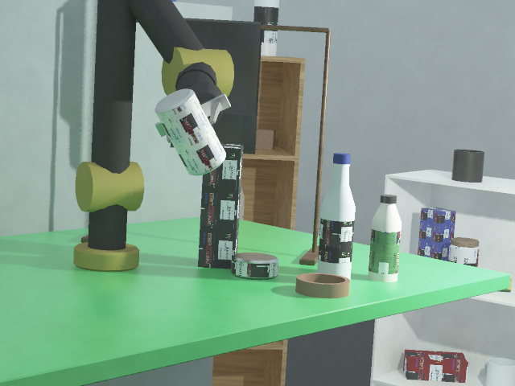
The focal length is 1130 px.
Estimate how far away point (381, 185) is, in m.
6.048
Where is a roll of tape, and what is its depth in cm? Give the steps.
Position in the image: (323, 285)
Opposite edges: (295, 285), (349, 285)
Apparent size = 349 - 295 = 54 px
Physical size ≈ 9.1 cm
Distance from the camera = focal length * physical size / apparent size = 1130 * 9.1 / 54 = 190.4 cm
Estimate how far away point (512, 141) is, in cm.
558.8
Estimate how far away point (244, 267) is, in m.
2.000
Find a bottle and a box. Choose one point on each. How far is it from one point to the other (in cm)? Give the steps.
Bottle: pixel (385, 241), depth ≈ 203.9 cm
Box: pixel (220, 211), depth ≈ 207.0 cm
Gap in the image plane ≈ 30.2 cm
Depth gap = 207.0 - 203.9 = 3.1 cm
Straight-line distance = sqrt(gap in the image plane^2 + depth gap^2) = sqrt(30.2^2 + 3.1^2) = 30.4 cm
